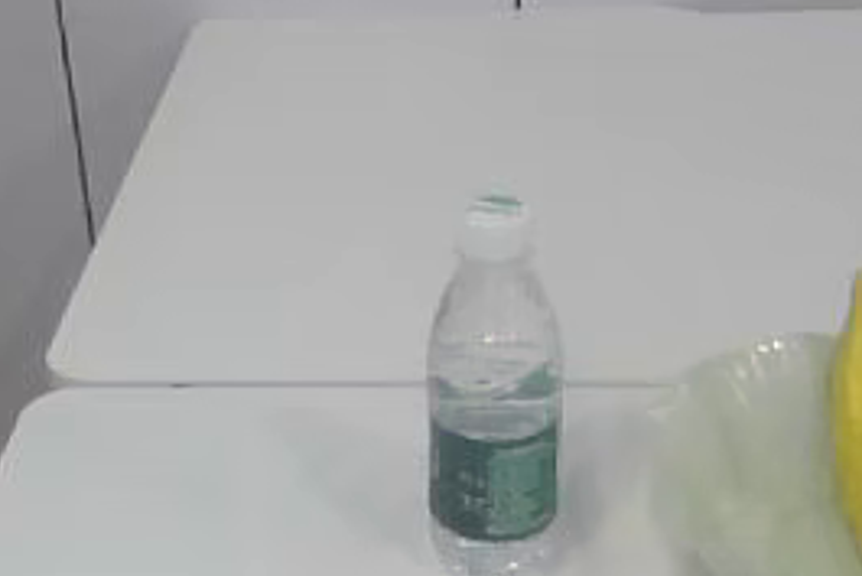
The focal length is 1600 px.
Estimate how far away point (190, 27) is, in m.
1.398
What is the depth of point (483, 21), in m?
1.349
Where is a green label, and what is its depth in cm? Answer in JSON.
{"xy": [489, 483], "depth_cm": 67.6}
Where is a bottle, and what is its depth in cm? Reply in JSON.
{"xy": [496, 359], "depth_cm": 65.5}
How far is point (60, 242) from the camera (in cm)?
152.8
